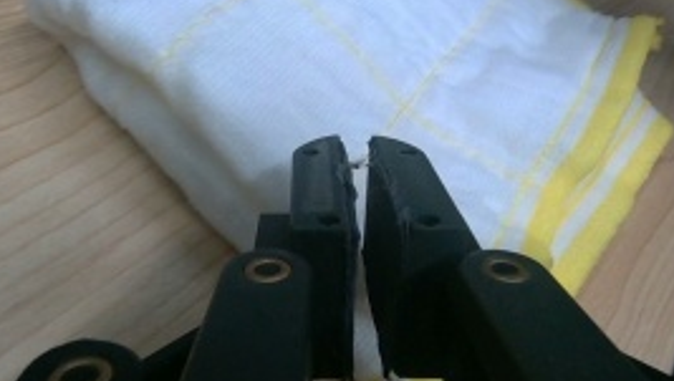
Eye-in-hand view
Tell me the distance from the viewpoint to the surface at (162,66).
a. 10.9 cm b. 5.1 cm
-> a
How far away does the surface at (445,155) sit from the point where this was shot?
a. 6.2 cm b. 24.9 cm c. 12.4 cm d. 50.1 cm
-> c
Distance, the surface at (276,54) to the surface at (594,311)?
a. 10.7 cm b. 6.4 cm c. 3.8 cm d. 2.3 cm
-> a
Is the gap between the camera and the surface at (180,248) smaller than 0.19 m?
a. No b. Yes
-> b
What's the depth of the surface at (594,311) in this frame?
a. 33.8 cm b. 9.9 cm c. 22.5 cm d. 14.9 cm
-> d
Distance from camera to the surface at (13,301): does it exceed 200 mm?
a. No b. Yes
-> a
